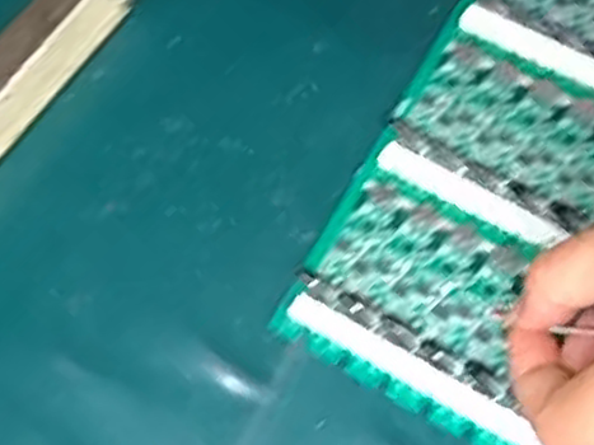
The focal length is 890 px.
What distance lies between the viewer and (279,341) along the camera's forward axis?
1.037 feet

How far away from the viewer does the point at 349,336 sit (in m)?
0.31

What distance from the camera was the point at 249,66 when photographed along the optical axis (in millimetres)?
349

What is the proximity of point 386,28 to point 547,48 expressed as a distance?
63 mm

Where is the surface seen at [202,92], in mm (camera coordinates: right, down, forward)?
(-36, -51, 348)

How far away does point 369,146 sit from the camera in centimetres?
32.9

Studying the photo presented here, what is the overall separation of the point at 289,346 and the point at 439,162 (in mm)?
85

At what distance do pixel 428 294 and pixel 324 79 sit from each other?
94mm

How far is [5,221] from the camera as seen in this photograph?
343mm

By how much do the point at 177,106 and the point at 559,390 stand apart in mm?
178

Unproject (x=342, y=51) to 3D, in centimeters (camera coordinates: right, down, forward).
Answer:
(1.9, -6.7, 34.6)

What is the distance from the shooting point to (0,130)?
34.0 cm

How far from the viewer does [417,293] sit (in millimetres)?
311

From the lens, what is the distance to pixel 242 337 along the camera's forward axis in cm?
32.0

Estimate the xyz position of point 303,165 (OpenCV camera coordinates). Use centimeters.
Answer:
(0.3, -2.1, 33.3)

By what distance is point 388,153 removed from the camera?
12.75 inches

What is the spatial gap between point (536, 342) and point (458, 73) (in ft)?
0.35

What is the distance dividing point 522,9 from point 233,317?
158 mm
